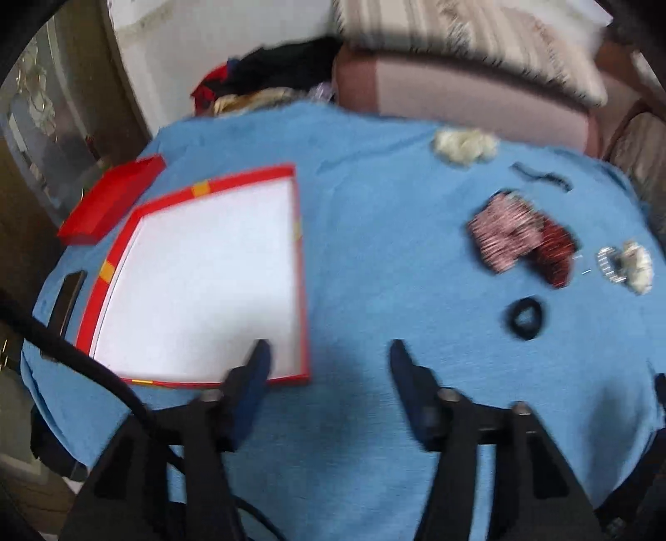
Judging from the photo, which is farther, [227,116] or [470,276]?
[227,116]

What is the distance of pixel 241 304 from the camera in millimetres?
218

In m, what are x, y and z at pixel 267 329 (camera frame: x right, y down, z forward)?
(-0.052, 0.042, 0.203)

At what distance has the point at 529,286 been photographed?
20.8cm

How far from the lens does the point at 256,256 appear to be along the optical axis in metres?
0.247

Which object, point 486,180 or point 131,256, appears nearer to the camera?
point 131,256

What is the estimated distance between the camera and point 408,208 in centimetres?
28.1

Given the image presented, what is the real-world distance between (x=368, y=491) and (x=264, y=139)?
51.7cm

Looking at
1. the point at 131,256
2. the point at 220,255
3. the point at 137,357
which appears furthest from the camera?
the point at 131,256

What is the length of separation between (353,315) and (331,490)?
141mm

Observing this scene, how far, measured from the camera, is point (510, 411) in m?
0.062

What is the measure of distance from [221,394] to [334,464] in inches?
4.77

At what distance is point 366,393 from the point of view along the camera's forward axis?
172 millimetres

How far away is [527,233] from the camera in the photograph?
21.1cm

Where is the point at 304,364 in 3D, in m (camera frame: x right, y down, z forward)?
(-0.020, 0.065, 0.185)

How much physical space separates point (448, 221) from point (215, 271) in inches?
10.19

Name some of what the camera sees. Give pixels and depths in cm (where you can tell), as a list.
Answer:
- blue cloth (374, 258): 24.3 cm
- black hair tie (525, 318)
- red box (200, 274): 24.1 cm

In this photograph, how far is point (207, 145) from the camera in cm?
43.2
